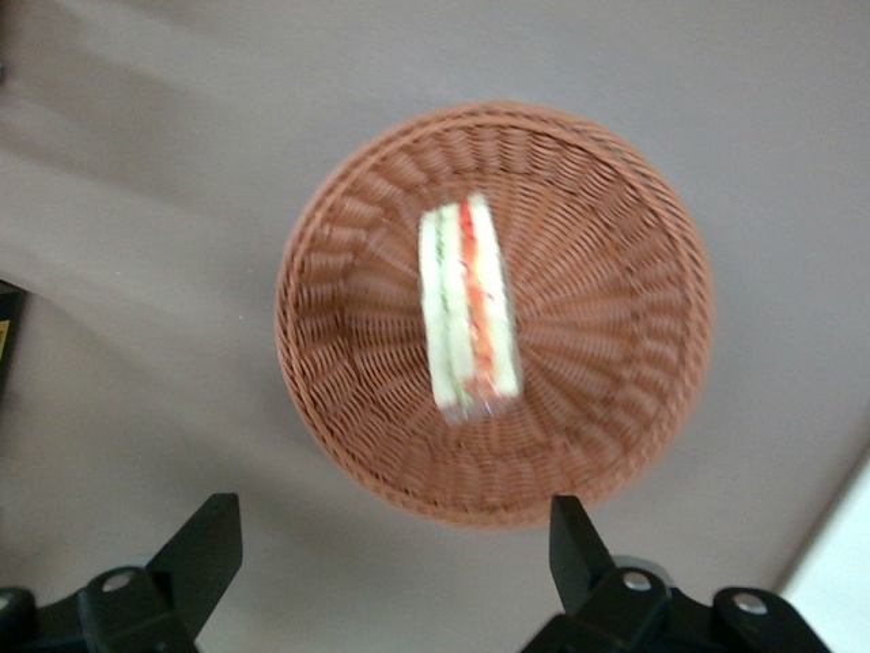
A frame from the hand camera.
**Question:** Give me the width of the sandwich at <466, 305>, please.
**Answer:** Roughly 2.0 inches.

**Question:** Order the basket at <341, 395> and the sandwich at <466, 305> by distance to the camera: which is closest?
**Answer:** The sandwich.

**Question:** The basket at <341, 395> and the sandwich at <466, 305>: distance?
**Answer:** Roughly 5.5 inches.

